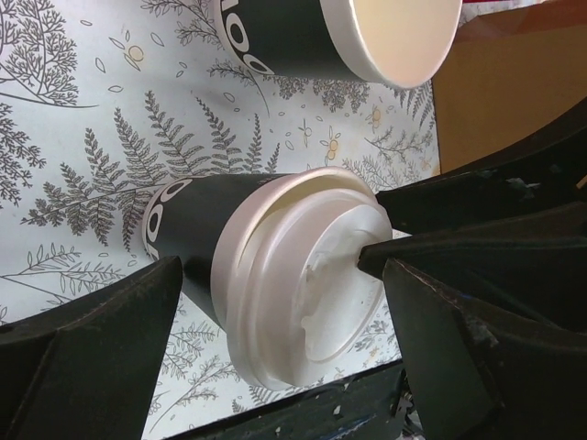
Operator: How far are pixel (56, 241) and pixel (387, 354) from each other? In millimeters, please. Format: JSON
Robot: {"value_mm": 391}
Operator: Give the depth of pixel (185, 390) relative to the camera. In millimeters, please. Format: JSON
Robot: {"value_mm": 253}
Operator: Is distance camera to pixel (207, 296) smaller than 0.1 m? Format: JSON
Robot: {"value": false}
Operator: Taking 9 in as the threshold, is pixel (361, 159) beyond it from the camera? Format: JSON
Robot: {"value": true}
